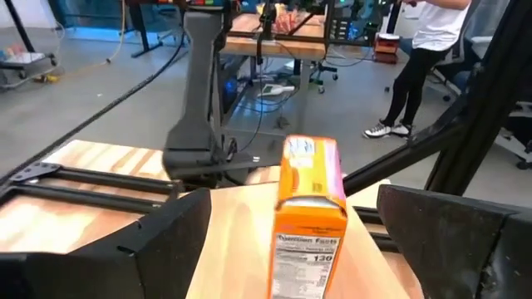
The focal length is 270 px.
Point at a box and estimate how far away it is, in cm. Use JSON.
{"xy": [310, 218], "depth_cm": 13.2}
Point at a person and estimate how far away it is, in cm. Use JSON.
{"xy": [424, 50], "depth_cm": 176.7}
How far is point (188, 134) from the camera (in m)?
0.41
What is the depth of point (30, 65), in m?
2.96
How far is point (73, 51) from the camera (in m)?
3.84
